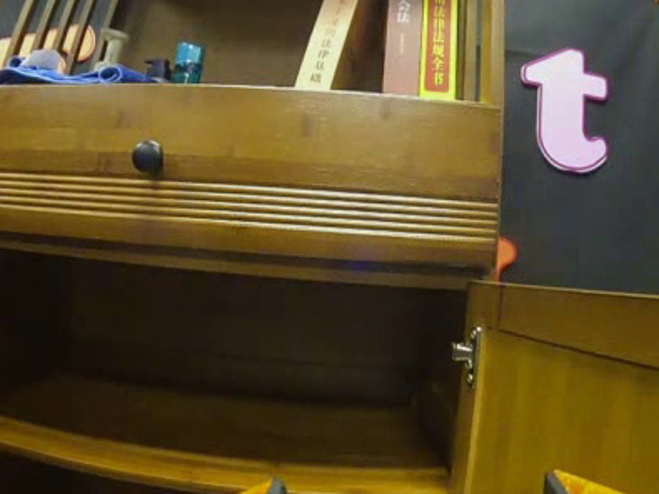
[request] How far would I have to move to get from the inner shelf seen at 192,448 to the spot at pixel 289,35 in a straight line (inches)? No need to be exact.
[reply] 29
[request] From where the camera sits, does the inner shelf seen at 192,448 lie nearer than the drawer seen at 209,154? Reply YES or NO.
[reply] NO
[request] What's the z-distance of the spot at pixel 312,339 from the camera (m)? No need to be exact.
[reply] 0.85
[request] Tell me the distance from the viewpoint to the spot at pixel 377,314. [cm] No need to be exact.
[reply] 85
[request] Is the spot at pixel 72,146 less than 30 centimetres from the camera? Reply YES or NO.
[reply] NO
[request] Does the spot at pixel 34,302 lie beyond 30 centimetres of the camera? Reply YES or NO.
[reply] YES
